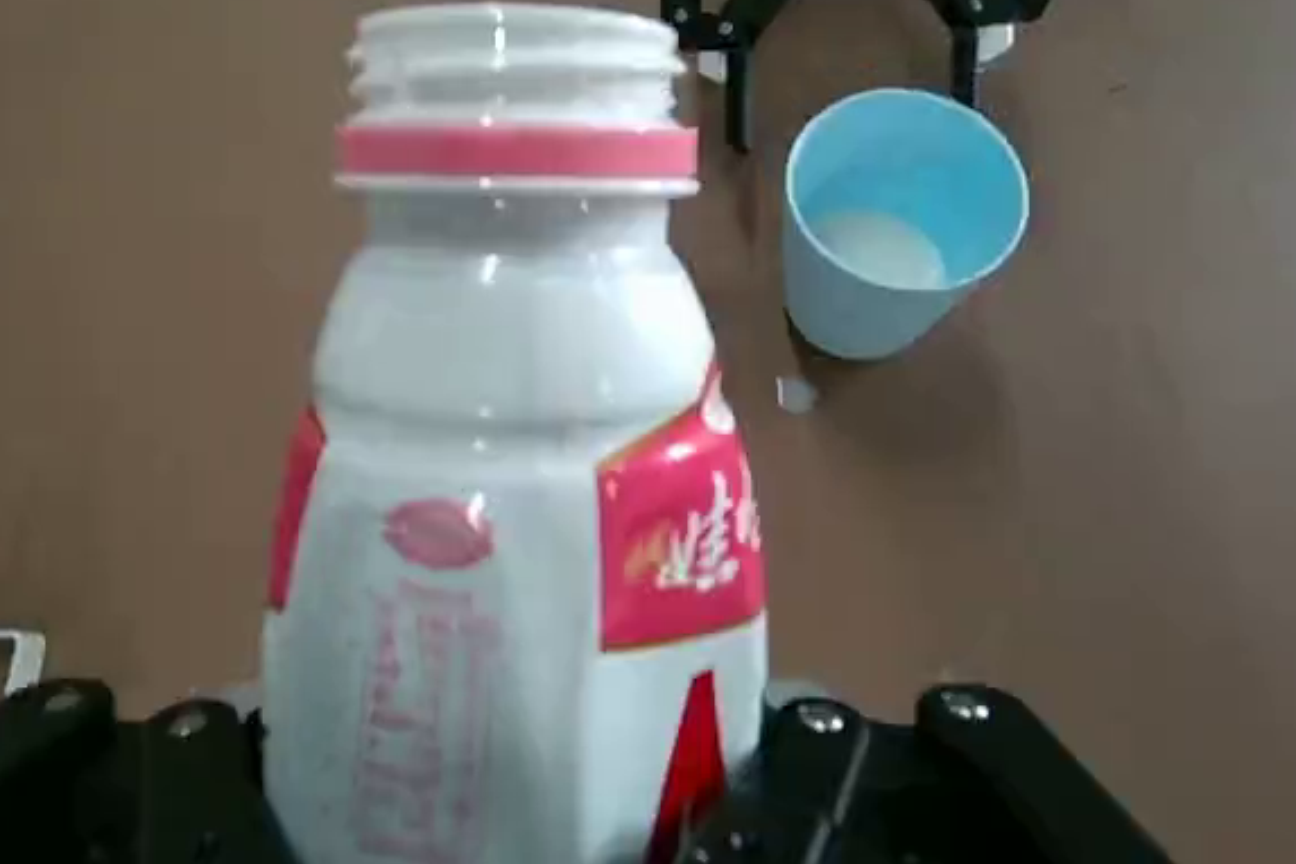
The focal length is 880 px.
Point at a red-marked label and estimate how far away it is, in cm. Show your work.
Position in the image: (675, 494)
Endpoints: (676, 418), (683, 639)
Size in the image = √((683 − 676)² + (639 − 418)²) = 221 px
Real size ≈ 2.3 cm
Distance = focal length × real size ÷ size in the image = 880 × 2.3 ÷ 221 = 9.2 cm
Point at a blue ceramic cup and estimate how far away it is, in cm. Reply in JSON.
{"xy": [908, 195], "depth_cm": 33.3}
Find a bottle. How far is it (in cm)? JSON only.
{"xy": [514, 636], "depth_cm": 8.2}
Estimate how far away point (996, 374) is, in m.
0.338
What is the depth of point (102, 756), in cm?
9.7
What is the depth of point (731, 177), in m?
0.381
